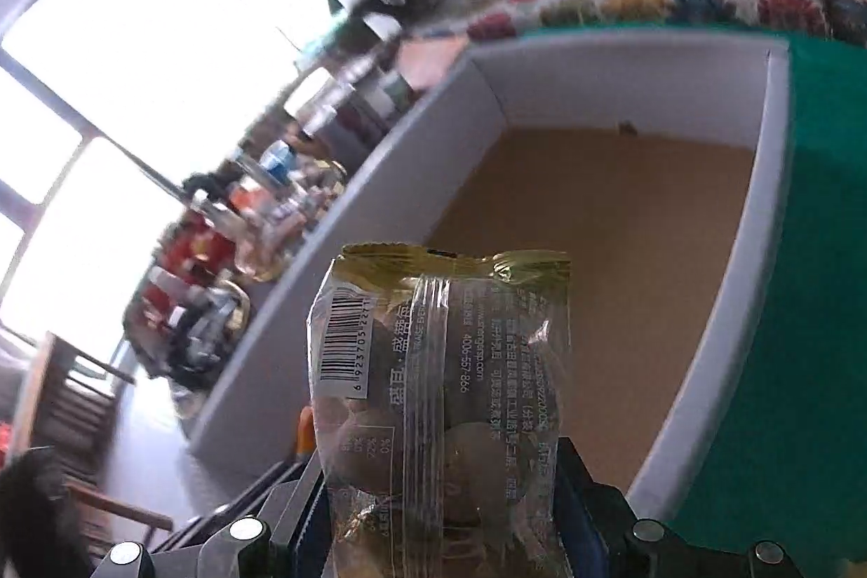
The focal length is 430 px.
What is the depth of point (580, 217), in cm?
32.8
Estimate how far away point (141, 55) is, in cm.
178.5
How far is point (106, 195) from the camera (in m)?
2.139
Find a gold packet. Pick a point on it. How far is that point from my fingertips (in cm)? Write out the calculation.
Where the fingertips would meet: pixel (447, 451), depth ~ 12.9 cm
Gold packet: pixel (442, 452), depth ~ 8.5 cm
Ahead = object depth - fingertip depth = 8.5 - 12.9 = -4.4 cm
Right of the fingertips ~ -0.1 cm
Down from the fingertips ~ -1.2 cm
Straight-line distance = sqrt(ahead**2 + right**2 + down**2) = sqrt((-4.4)**2 + (-0.1)**2 + (-1.2)**2) = 4.6 cm
